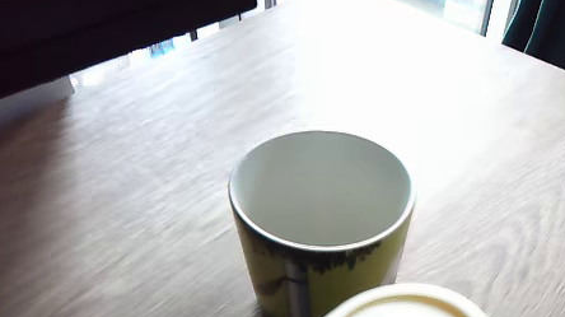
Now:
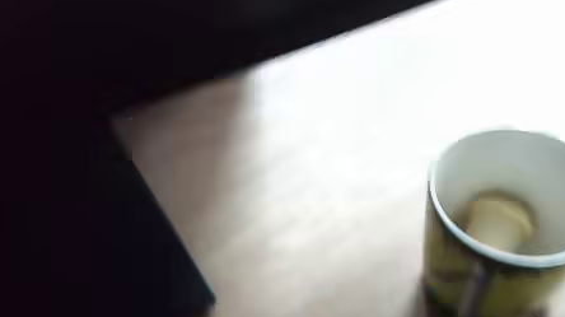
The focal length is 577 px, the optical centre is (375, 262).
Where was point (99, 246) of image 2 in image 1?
out of view
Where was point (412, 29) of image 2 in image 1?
[235, 75]
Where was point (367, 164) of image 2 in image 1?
[193, 202]
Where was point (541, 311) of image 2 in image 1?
hidden
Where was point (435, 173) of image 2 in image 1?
[240, 183]
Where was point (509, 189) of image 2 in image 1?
[331, 198]
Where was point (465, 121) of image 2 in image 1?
hidden
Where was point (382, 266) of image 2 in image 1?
[215, 298]
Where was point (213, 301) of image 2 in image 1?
out of view
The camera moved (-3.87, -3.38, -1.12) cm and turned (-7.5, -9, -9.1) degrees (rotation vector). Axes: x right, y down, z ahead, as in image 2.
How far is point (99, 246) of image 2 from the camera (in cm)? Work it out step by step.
In image 1: out of view, so can't triangulate
Depth ≈ 31.6 cm
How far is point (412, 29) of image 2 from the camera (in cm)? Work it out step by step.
In image 1: (235, 75)
Lens distortion: small
With the camera's turn undone = (235, 75) rotated by (7.5, 9, 9.1) degrees = (361, -21)
Shift in x = 361 - 412 = -51 px
Pixels from centre = 361 - 375 = -14 px
Depth = (focal length · move right - pixels from centre · move ahead) / shift = (577 · (-3.87) - (-14) · (-1.12)) / (-51) = (-2232.99 - 15.68) / (-51) = -2248.67 / (-51) = 44.1 cm
